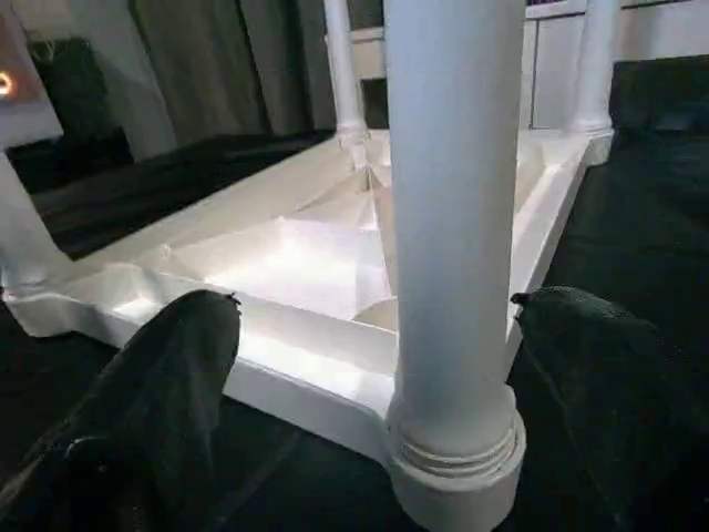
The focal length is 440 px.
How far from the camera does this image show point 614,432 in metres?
0.07

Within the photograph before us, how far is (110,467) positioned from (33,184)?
1.45 m

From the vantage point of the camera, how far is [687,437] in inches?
2.37

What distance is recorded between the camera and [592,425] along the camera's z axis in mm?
76

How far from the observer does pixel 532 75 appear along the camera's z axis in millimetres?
601

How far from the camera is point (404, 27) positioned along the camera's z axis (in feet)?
0.35

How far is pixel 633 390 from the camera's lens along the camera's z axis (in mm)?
69

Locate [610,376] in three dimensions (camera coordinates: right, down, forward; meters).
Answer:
(0.043, 0.018, 0.074)

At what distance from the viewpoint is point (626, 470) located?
0.227ft

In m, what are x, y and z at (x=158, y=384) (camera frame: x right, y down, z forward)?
(-0.032, 0.018, 0.070)

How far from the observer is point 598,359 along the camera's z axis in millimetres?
77
